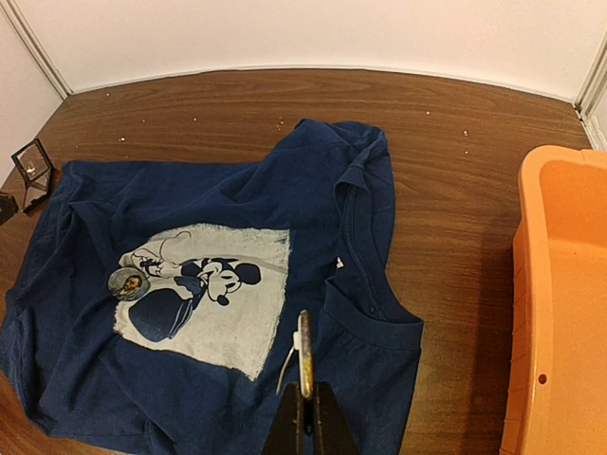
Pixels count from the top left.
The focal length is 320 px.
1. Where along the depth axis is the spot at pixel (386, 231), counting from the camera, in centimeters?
30.6 centimeters from the camera.
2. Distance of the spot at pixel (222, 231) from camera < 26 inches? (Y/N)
Y.
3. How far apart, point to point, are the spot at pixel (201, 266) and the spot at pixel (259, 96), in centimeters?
approx 29.3 centimeters
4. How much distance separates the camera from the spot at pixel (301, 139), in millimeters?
That's 332 millimeters.
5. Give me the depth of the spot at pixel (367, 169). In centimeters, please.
The spot at pixel (367, 169) sits about 32.8 centimeters away.
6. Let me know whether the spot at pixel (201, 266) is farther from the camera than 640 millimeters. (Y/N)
N.
